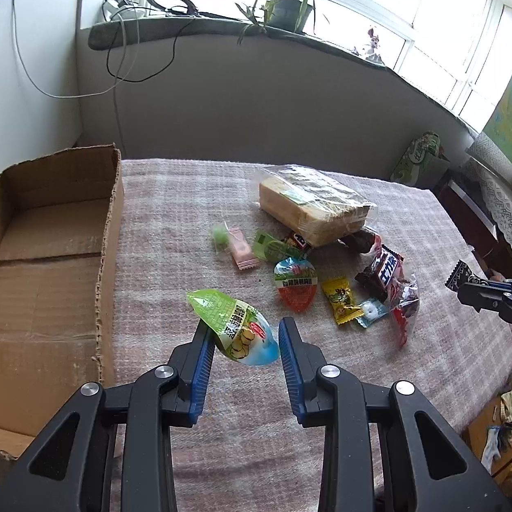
How long do you think the green egg-shaped snack pack is (cm)? Roughly is fine. Answer: It's about 4 cm long.
Which one's nearer, the bagged bread loaf or the green egg-shaped snack pack? Answer: The green egg-shaped snack pack is the nearer one.
